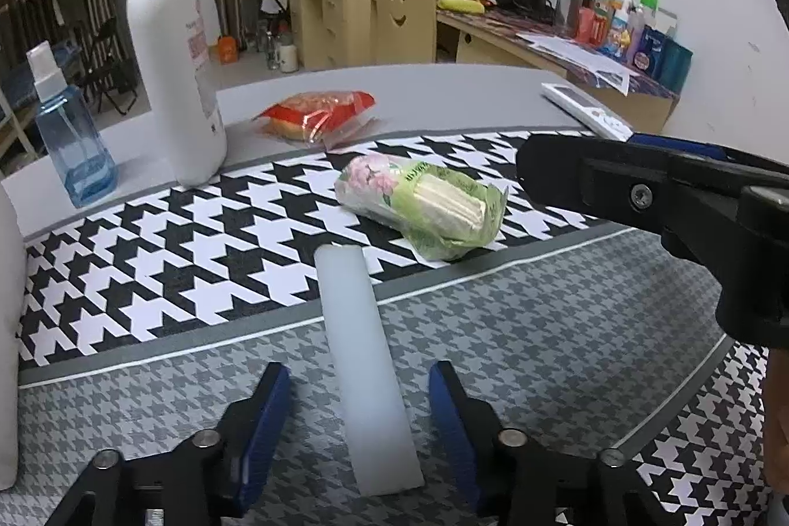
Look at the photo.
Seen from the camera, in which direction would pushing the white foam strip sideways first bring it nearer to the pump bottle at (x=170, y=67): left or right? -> Left
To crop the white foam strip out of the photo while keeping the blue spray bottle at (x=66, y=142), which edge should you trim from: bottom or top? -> Bottom
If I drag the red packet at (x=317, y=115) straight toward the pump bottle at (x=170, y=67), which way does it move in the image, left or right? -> Left
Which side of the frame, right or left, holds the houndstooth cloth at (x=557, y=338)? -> Right
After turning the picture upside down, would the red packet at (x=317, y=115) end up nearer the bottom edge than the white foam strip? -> Yes
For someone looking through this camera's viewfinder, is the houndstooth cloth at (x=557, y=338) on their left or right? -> Right
